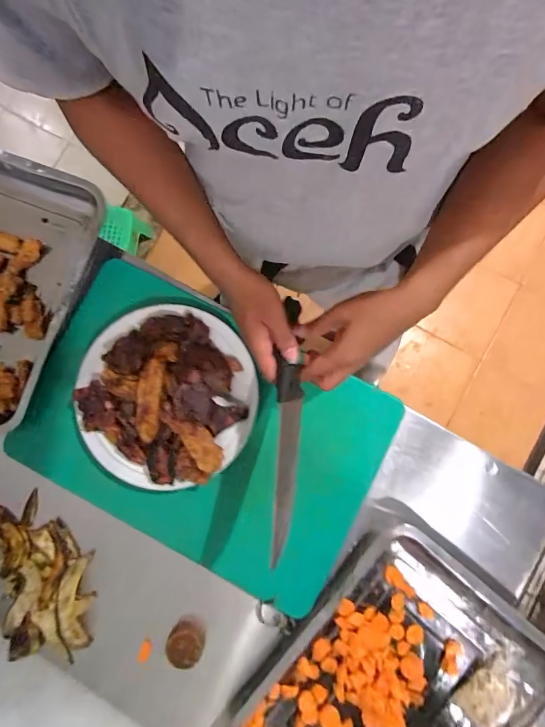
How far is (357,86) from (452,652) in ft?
1.853

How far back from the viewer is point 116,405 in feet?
1.492

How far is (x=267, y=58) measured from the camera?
0.177m

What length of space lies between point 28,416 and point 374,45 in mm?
503

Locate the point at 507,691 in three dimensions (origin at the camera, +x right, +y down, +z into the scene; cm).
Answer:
(26.0, 36.4, 42.3)

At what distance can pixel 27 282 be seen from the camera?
518 mm

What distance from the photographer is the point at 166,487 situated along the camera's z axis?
1.495 feet

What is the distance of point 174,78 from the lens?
0.654 feet

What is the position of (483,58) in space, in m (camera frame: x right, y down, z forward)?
(0.093, -0.135, 0.168)

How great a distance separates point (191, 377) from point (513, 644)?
481 mm

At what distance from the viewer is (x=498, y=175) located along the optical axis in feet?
1.021

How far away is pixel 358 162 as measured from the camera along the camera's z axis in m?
0.227

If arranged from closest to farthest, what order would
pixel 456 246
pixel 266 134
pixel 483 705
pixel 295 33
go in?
pixel 295 33 → pixel 266 134 → pixel 456 246 → pixel 483 705

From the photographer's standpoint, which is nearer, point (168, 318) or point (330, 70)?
point (330, 70)

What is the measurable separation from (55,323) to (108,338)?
7.1cm

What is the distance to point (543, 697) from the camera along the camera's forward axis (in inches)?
16.12

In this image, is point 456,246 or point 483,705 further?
point 483,705

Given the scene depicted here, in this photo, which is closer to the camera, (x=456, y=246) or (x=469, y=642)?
(x=456, y=246)

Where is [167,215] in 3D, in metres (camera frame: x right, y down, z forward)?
(-0.100, -0.141, 0.366)

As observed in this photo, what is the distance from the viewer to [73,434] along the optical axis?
0.484m

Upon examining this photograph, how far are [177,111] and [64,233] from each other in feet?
1.274

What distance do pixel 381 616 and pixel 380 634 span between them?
0.019 meters

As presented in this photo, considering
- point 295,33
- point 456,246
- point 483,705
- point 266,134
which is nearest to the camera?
point 295,33
